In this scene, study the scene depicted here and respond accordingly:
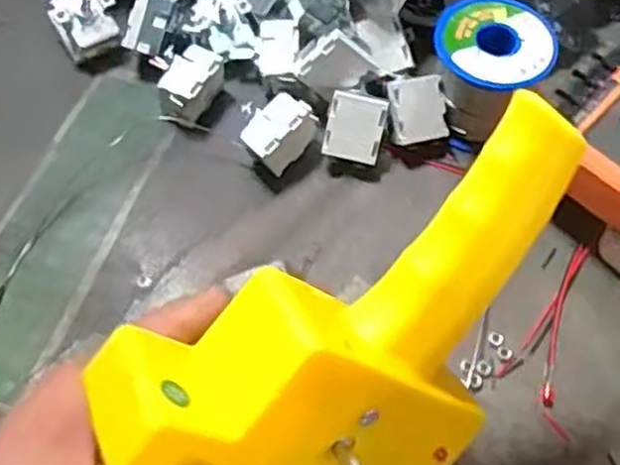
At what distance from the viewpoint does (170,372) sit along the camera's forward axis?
220 mm

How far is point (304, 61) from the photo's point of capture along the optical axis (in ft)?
1.35

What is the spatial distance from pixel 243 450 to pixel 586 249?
9.56 inches

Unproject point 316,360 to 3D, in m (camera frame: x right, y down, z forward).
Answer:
(0.003, 0.036, 0.216)

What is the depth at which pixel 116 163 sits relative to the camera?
414 mm

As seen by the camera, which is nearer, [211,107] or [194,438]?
[194,438]

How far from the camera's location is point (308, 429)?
0.23 m

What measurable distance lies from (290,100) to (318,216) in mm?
66

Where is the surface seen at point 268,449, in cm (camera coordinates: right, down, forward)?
(-1.1, 6.3, 22.7)

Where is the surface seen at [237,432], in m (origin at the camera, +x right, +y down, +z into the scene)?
(-0.019, 0.056, 0.219)

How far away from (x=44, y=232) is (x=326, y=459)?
0.734ft

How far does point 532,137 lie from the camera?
0.23 metres

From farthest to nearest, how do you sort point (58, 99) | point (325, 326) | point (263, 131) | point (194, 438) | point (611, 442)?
point (58, 99) > point (263, 131) > point (611, 442) > point (325, 326) > point (194, 438)

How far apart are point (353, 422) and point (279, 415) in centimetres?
2.9

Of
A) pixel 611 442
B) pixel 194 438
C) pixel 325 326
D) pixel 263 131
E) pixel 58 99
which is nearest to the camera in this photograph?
pixel 194 438

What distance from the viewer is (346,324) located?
24.3 cm

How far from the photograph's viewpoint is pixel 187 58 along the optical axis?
424mm

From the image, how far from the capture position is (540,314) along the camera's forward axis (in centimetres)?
37.5

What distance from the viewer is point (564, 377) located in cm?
36.0

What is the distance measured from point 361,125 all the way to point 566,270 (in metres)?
0.13

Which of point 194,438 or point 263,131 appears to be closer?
point 194,438

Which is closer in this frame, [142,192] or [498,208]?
[498,208]
